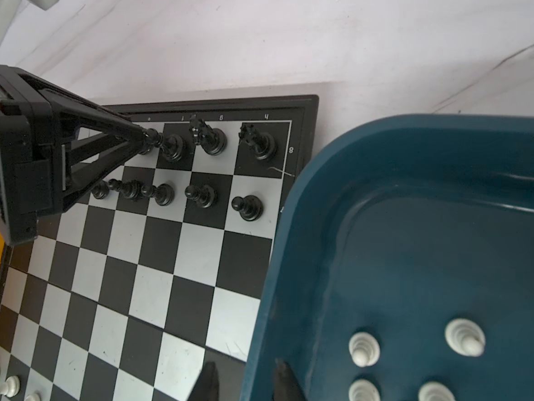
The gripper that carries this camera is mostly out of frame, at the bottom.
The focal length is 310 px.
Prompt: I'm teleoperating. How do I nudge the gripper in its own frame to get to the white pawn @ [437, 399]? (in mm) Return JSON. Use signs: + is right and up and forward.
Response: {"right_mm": 94, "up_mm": -55, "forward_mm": 28}

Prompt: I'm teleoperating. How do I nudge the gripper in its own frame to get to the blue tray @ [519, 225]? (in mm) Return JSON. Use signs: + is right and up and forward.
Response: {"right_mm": 137, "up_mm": 12, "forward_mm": 65}

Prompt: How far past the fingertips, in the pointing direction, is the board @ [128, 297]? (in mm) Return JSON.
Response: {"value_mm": 119}

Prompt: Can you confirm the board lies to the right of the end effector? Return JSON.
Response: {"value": false}

